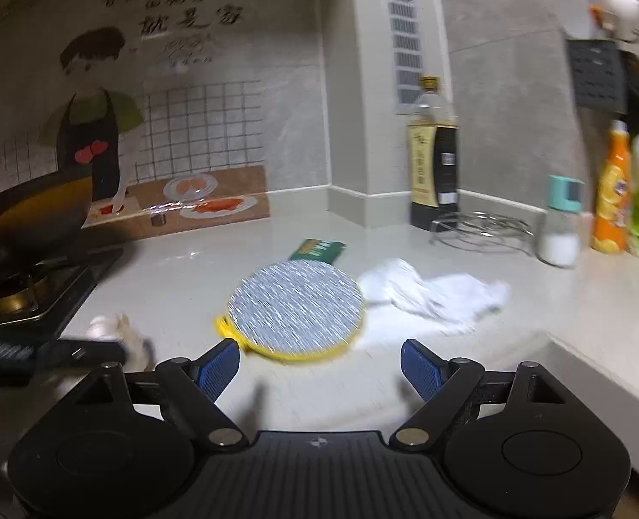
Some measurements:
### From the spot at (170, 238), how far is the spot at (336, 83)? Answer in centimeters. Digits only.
47

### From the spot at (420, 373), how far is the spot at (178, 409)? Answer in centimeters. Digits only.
8

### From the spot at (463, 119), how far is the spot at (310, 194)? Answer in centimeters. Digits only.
38

